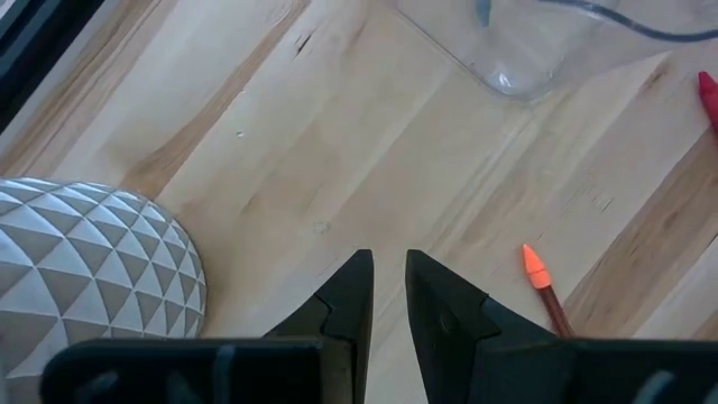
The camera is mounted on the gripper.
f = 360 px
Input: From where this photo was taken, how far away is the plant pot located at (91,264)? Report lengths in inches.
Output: Close to 4.9 in.
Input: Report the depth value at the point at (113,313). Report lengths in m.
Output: Looks like 0.127 m.
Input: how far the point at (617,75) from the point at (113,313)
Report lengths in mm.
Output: approx 271 mm
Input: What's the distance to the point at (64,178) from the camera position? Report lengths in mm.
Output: Around 211 mm.
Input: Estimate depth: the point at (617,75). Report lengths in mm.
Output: It's 206 mm away.
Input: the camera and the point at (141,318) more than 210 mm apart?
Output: No.
